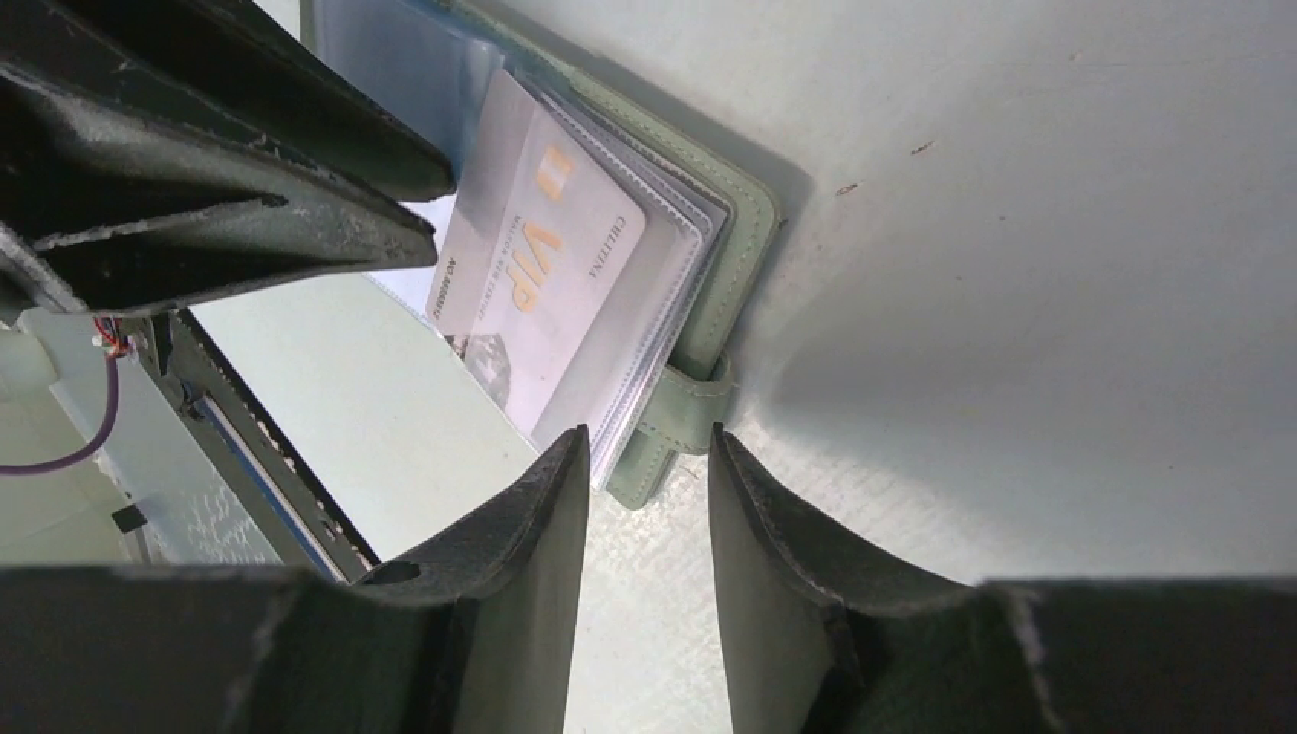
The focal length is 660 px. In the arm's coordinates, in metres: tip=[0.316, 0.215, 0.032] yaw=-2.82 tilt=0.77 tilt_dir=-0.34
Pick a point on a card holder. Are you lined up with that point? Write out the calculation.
Card holder: pixel (687, 404)
Going straight down, the gripper lands at: (677, 421)
Error right in the picture ≈ 0.003 m
Error up in the picture ≈ 0.006 m
Picture right, in the arm's axes = (cos(yaw), sin(yaw)) = (cos(-2.82), sin(-2.82)) = (-0.949, -0.316)
Picture up, in the arm's axes = (-sin(yaw), cos(yaw)) = (0.316, -0.949)
Move = error right × picture right + error up × picture up = 0.003 × (-0.949, -0.316) + 0.006 × (0.316, -0.949) = (-0.001, -0.007) m
Goal = tip + move = (0.316, 0.215) + (-0.001, -0.007) = (0.315, 0.208) m
Distance to move = √((-0.001)² + (-0.007)²) = 0.007 m
Lined up (within 0.02 m)? 0.007 < 0.02, so yes
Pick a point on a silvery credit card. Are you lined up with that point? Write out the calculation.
Silvery credit card: pixel (546, 220)
Going straight down, the gripper lands at: (677, 421)
Error right in the picture ≈ -0.037 m
Error up in the picture ≈ 0.044 m
Picture right, in the arm's axes = (cos(yaw), sin(yaw)) = (cos(-2.82), sin(-2.82)) = (-0.949, -0.316)
Picture up, in the arm's axes = (-sin(yaw), cos(yaw)) = (0.316, -0.949)
Move = error right × picture right + error up × picture up = -0.037 × (-0.949, -0.316) + 0.044 × (0.316, -0.949) = (0.049, -0.030) m
Goal = tip + move = (0.316, 0.215) + (0.049, -0.030) = (0.365, 0.185) m
Distance to move = √(0.049² + (-0.030)²) = 0.057 m
Lined up (within 0.02 m)? 0.057 ≥ 0.02, so no
